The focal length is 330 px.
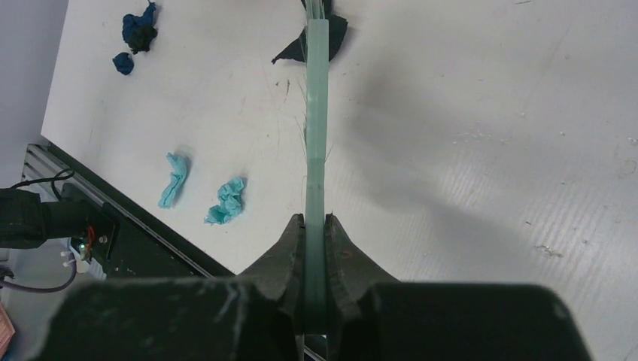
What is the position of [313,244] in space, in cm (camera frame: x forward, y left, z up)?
(11.3, 0.2, -2.1)

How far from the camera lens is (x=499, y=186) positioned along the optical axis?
0.26m

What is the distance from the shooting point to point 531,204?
248mm

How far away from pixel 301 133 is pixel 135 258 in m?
0.35

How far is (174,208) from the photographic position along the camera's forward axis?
1.505 ft

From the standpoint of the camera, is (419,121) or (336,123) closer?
(419,121)

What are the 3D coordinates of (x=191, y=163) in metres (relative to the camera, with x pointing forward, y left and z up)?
(0.445, 0.176, 0.027)

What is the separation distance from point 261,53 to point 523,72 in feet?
0.91

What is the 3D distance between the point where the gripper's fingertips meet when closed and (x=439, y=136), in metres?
0.18

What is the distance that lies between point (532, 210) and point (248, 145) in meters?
0.30

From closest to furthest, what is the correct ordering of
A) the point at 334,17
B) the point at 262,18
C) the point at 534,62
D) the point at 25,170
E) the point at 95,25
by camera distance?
1. the point at 534,62
2. the point at 334,17
3. the point at 262,18
4. the point at 95,25
5. the point at 25,170

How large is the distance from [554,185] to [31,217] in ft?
2.17

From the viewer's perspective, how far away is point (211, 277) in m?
0.42

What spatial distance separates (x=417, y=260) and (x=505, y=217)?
0.262 ft

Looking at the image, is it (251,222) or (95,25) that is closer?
(251,222)

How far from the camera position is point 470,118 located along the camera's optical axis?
27.2 cm

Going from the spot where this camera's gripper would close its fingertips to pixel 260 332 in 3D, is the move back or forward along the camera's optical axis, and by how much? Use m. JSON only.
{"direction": "back", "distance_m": 0.110}

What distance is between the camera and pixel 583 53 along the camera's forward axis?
0.24m

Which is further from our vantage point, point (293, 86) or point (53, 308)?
point (53, 308)

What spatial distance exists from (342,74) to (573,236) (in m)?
0.24

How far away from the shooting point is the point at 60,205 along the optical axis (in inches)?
21.25

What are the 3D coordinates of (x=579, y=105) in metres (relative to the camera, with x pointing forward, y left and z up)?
(0.236, -0.191, 0.057)

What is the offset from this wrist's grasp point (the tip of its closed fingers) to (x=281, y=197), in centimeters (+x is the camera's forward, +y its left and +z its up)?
(21.8, 4.2, 0.2)

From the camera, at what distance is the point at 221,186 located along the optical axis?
0.41 m

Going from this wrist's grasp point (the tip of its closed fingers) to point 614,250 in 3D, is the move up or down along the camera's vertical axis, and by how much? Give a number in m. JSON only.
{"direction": "down", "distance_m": 0.028}

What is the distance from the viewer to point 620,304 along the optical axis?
0.22 metres

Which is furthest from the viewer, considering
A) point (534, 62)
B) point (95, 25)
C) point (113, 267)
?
point (95, 25)
